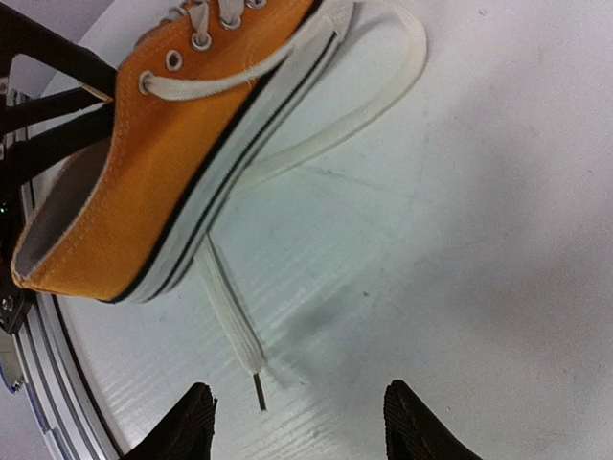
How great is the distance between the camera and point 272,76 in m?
0.133

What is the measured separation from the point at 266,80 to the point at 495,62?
4.17 inches

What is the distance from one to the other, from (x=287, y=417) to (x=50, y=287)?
0.118 meters

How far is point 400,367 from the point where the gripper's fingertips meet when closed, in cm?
4.4

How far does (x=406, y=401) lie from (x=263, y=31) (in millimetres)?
147

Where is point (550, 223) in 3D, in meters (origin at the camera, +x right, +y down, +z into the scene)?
(0.098, -0.003, 0.104)

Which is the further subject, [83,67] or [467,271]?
[467,271]

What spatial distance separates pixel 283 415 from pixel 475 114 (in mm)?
155

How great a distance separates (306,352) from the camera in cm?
13.2

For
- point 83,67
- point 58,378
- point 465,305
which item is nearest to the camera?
point 83,67

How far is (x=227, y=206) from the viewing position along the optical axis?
0.159 meters

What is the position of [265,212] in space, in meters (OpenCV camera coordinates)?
(-0.015, -0.008, 0.150)

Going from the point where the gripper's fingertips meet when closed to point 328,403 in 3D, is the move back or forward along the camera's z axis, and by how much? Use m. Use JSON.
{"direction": "forward", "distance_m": 0.031}

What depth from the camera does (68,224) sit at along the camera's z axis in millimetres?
118

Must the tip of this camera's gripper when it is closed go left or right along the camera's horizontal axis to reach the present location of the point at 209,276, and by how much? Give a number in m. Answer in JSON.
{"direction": "left", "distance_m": 0.046}

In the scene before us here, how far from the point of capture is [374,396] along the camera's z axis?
0.390 feet

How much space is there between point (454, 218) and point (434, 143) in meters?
0.033

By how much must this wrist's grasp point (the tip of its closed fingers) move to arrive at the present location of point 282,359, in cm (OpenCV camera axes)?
(-1.0, 0.5, 4.2)

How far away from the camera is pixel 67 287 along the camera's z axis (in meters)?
0.118

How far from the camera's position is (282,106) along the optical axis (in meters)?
0.148

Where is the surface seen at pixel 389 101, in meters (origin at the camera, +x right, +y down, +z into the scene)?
(0.040, -0.058, 0.137)

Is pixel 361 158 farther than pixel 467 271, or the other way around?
pixel 361 158

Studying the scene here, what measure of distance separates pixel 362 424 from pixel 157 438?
0.287 ft

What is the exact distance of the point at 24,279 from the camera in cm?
10.5

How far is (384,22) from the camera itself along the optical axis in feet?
0.474

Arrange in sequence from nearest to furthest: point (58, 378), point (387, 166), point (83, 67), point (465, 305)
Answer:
point (83, 67), point (465, 305), point (387, 166), point (58, 378)
